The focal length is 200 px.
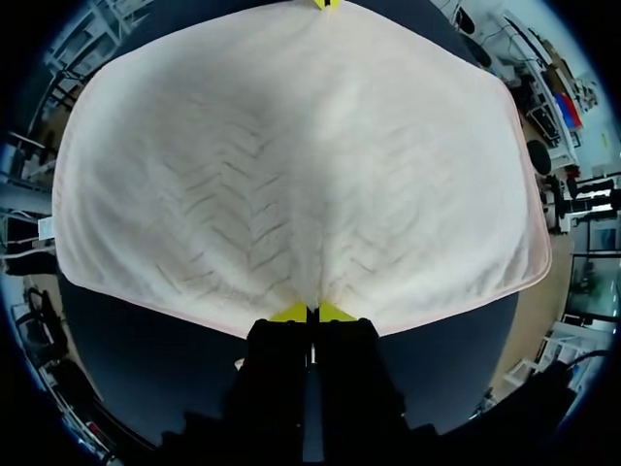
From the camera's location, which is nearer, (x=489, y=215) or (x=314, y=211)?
(x=314, y=211)

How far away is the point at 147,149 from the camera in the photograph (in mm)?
127

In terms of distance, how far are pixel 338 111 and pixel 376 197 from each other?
7.6 centimetres

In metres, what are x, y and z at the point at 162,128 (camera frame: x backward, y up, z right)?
(-0.129, 0.091, -0.137)

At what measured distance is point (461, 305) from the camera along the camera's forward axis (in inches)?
5.89

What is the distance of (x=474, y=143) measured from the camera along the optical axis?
0.157m

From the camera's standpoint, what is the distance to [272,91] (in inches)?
5.45

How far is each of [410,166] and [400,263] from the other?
0.255 feet

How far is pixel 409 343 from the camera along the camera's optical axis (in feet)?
0.479

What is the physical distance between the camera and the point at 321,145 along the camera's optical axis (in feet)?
0.460

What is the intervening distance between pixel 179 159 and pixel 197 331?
0.451 ft

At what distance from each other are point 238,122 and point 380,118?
0.378ft

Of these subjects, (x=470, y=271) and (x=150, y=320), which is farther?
(x=470, y=271)

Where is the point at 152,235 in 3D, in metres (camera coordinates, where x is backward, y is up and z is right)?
(-0.127, -0.004, -0.131)

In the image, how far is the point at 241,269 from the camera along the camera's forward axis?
133 mm

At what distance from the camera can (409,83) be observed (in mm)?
151
